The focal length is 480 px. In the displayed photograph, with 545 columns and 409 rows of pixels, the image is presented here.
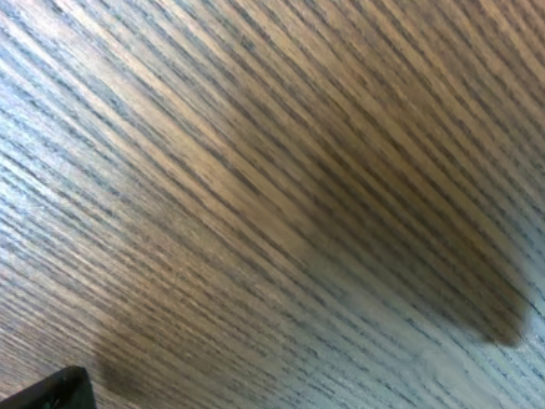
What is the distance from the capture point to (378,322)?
0.10 meters

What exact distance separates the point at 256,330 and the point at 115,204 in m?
0.04

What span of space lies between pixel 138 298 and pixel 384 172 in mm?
56

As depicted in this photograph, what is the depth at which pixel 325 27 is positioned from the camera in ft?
0.26

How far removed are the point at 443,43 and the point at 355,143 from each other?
0.075 ft

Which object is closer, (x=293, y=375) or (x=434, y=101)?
(x=434, y=101)

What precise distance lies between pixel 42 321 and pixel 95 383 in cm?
1.8

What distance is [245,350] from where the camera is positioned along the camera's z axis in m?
0.10

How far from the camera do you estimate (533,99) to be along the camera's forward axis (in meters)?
0.08

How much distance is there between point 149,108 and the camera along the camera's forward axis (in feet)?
0.29

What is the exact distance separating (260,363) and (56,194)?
0.176 ft

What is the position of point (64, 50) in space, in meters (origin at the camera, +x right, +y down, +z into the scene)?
(-0.034, -0.025, 0.085)

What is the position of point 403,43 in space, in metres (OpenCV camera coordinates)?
(0.022, -0.027, 0.080)

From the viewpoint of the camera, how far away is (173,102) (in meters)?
0.09

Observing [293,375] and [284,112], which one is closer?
[284,112]

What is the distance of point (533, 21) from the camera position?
0.255 ft

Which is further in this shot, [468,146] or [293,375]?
[293,375]

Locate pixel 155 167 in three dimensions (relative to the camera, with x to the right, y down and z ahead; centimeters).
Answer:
(-2.1, -0.7, 9.1)

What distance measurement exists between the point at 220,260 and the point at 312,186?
0.02 metres

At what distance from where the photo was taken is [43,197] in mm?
94

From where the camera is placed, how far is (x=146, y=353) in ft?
0.35
